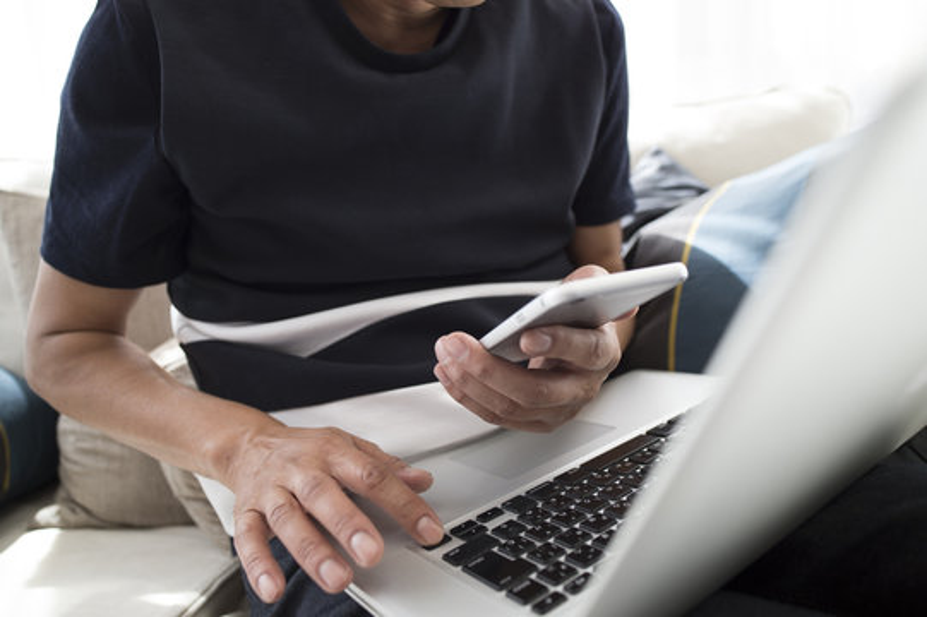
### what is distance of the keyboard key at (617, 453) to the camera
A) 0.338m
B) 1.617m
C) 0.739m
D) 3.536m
C)

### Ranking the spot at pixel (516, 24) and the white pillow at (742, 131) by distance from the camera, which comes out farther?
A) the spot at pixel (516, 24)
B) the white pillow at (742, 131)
B)

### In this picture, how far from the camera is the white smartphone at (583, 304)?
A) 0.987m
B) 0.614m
B)

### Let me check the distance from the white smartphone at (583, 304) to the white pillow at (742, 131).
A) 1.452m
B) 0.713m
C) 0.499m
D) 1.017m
D)

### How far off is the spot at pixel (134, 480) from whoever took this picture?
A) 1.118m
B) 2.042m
A)

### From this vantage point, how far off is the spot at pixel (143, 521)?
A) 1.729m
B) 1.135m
B)

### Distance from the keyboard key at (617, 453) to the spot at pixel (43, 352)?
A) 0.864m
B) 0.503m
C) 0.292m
B)

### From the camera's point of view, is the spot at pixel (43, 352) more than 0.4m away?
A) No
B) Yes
B)

